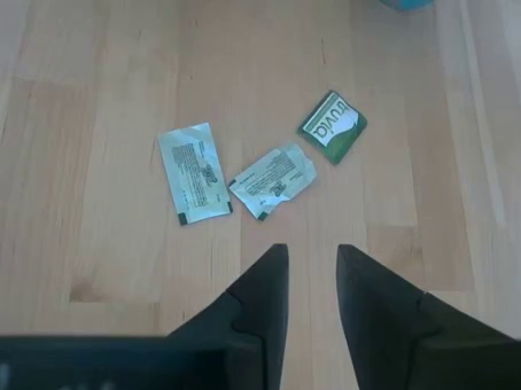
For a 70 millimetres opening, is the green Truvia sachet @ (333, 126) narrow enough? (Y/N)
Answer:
Y.
